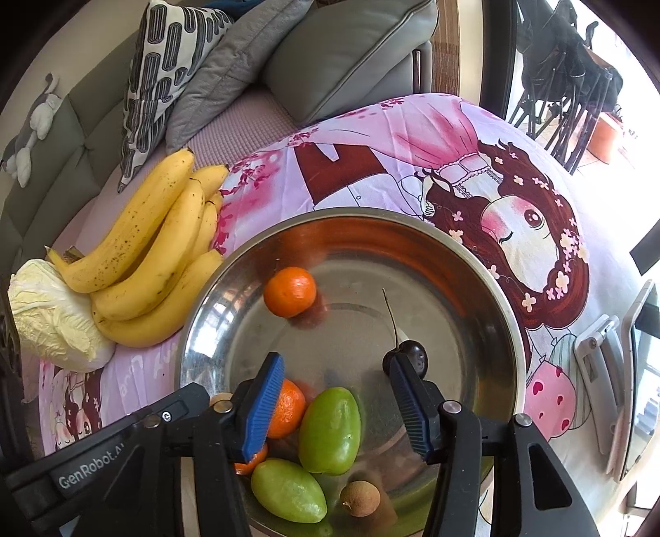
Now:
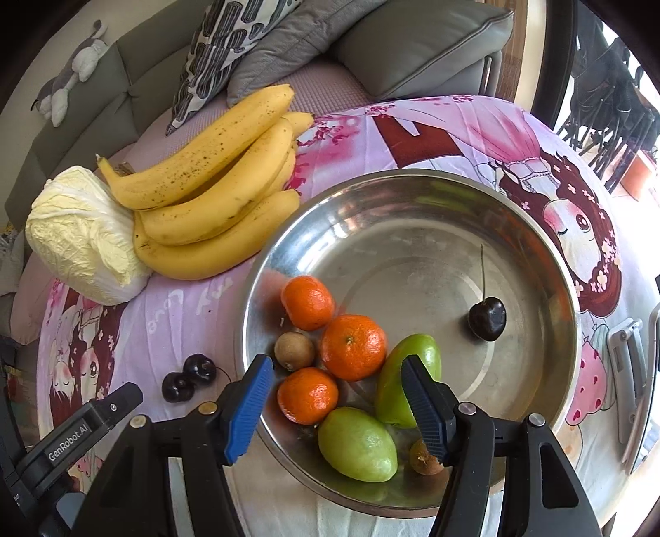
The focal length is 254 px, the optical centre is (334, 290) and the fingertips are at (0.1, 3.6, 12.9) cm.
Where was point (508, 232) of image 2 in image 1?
[430, 260]
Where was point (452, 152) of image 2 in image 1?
[373, 171]
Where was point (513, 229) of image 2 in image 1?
[435, 256]
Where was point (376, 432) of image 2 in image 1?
[303, 480]
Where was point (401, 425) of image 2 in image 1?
[326, 473]
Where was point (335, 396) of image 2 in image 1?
[265, 448]
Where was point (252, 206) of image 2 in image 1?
[177, 277]
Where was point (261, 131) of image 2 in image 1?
[170, 203]
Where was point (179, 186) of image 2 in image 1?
[112, 270]
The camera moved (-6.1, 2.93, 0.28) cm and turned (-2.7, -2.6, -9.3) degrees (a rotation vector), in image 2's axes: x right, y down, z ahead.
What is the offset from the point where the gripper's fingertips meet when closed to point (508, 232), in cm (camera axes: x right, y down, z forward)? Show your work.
In image 1: (430, 260)
Lens distortion: too large to triangulate
Depth by eye: about 16.7 cm
Right of the camera: about 14.2 cm
Down from the camera: about -4.7 cm
Offset = (right, down, depth) - fingertips = (14.2, -4.7, 16.7) - (0.1, 3.6, 12.9) = (14.1, -8.3, 3.8) cm
Between the fingers? no
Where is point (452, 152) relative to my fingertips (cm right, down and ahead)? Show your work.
In image 1: (373, 171)
Lens distortion: too large to triangulate
Depth by eye: about 23.8 cm
Right of the camera: about 13.6 cm
Down from the camera: about -15.9 cm
Offset = (right, down, depth) - fingertips = (13.6, -15.9, 23.8) - (0.1, 3.6, 12.9) = (13.5, -19.5, 10.9) cm
Between the fingers? no
